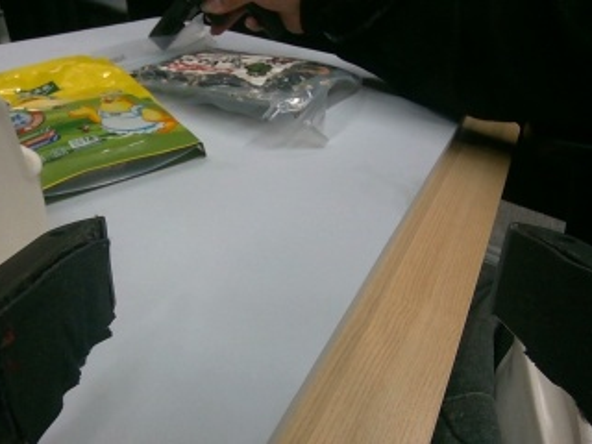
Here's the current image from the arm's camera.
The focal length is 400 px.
What's the distance between the table at column 398, row 306 and pixel column 315, row 389?
[A] 0.074 m
[B] 0.130 m
[C] 0.042 m
Answer: [A] 0.074 m
the camera and the table at column 398, row 306 more than 0.1 m apart?
[A] Yes
[B] No
Answer: [A] Yes
Let me know the depth of pixel column 431, row 200.
[A] 0.102 m
[B] 0.180 m
[C] 0.563 m
[D] 0.319 m
Answer: [D] 0.319 m
How much farther away does pixel column 178, row 300 sit than pixel column 97, row 380?
[A] 0.036 m
[B] 0.069 m
Answer: [A] 0.036 m
what's the real distance pixel column 178, row 300 to pixel column 97, row 380
[A] 0.048 m
[B] 0.073 m
Answer: [A] 0.048 m
Distance of pixel column 213, row 394 from camera < 0.11 m?
[A] No
[B] Yes
Answer: [A] No
